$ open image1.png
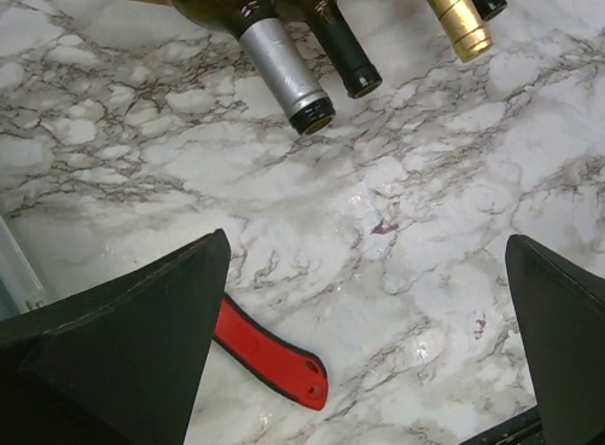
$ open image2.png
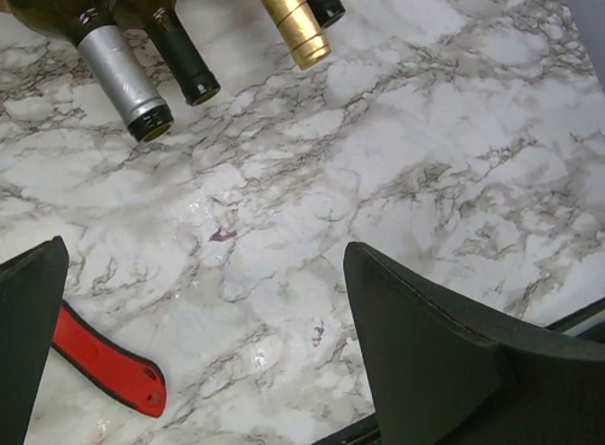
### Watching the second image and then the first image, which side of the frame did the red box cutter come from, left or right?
left

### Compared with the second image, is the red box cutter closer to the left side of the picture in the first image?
no

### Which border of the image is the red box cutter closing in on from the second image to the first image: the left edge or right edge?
right edge

